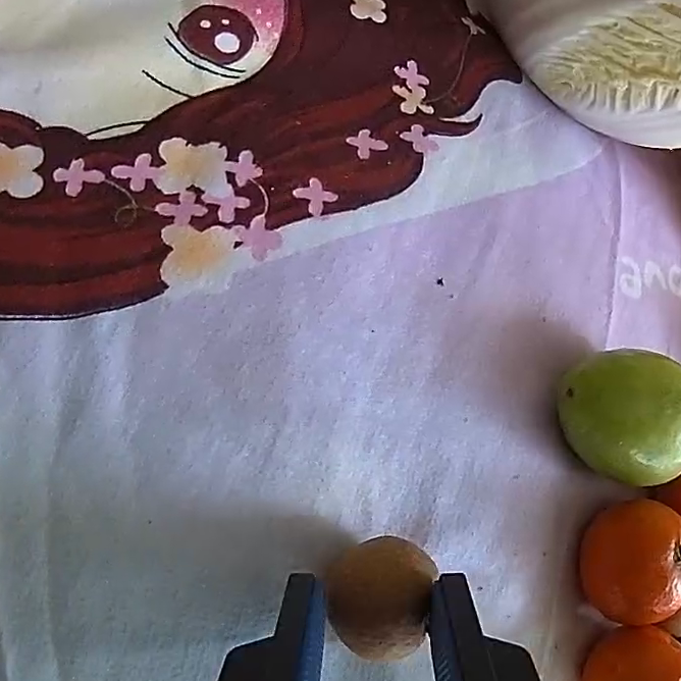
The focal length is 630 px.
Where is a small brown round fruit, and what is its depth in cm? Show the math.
Location: (381, 598)
Edge pixels: (362, 657), (390, 535)
Size in the image = √((390 − 362)² + (657 − 535)²) = 125 px
Actual size ≈ 2.6 cm
Distance = focal length × actual size / size in the image = 630 × 2.6 / 125 = 13.1 cm
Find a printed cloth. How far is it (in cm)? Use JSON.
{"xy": [168, 447], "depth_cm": 12.2}
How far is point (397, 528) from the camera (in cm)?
14.6
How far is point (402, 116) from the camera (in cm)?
15.9
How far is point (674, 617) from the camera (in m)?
0.18
